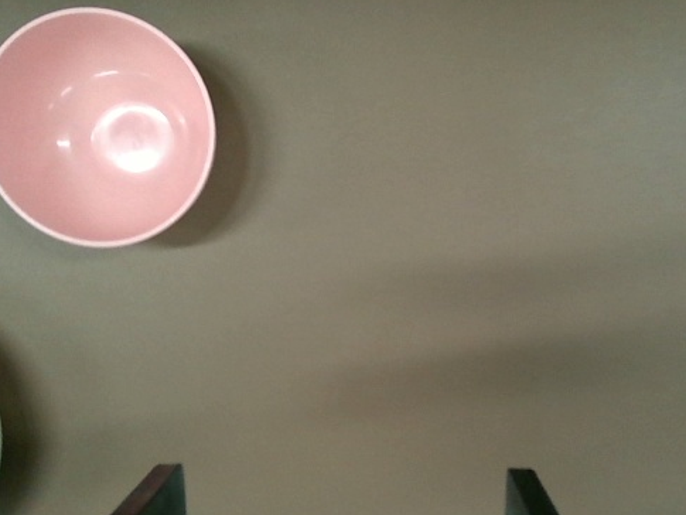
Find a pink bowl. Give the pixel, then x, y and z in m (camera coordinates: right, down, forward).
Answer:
(96, 126), at (-0.159, -0.085, 0.372)

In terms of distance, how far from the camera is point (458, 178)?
1.252 feet

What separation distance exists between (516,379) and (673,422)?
5.06 inches

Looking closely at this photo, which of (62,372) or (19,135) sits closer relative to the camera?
(19,135)

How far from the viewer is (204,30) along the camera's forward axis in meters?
0.378

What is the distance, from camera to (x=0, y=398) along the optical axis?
40.2 centimetres

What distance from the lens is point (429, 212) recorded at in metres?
0.384

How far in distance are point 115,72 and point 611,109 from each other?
1.093 feet

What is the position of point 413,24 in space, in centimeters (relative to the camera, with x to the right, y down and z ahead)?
(4.8, -15.8, 37.5)

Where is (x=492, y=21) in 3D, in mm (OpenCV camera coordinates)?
(103, -161, 373)

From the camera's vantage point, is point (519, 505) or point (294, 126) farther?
point (294, 126)

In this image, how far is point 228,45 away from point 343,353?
0.224 metres

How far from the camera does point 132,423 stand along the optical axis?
40.1cm

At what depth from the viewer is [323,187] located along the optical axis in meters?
0.385

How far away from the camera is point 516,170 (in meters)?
0.380

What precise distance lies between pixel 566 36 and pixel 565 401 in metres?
0.261

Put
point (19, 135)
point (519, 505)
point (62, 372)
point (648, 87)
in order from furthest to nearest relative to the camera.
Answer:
point (62, 372) → point (648, 87) → point (19, 135) → point (519, 505)

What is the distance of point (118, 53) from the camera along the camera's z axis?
0.351 metres
